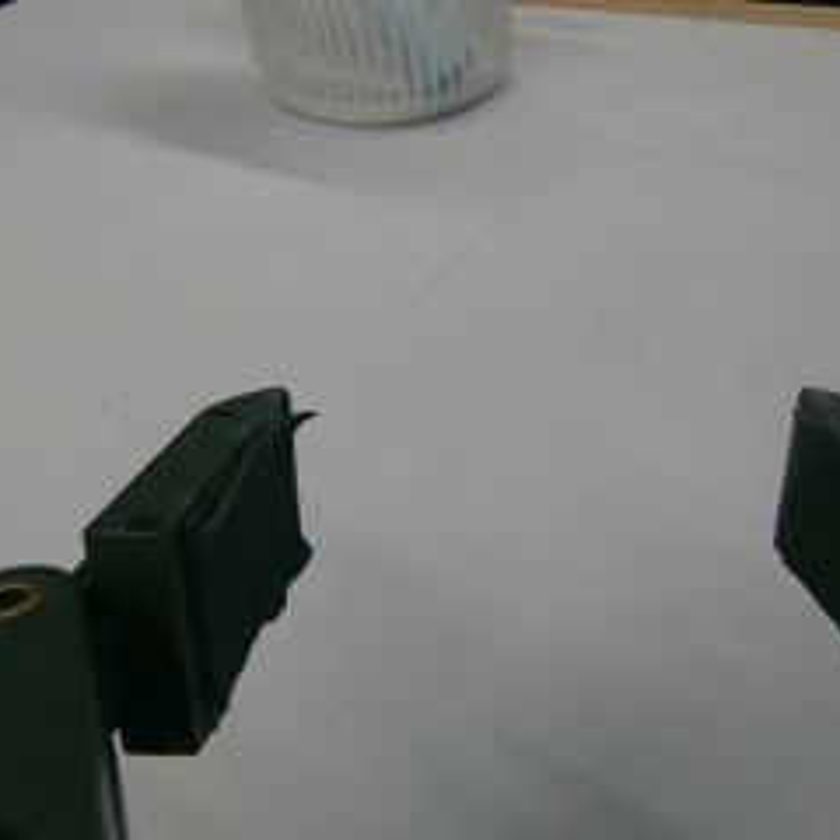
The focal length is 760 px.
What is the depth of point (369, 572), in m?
0.17
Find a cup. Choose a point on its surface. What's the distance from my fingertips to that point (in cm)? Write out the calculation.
Where the fingertips would meet: at (538, 463), depth ≈ 11.2 cm
Cup: at (376, 54), depth ≈ 31.1 cm
Forward = object depth − fingertip depth = 31.1 − 11.2 = 19.9 cm
Right of the fingertips ≈ -5.1 cm
Down from the fingertips ≈ -15.7 cm
Distance = √(forward² + right² + down²) = √(19.9² + (-5.1)² + (-15.7)²) = 25.9 cm
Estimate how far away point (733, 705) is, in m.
0.14
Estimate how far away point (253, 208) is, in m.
0.30
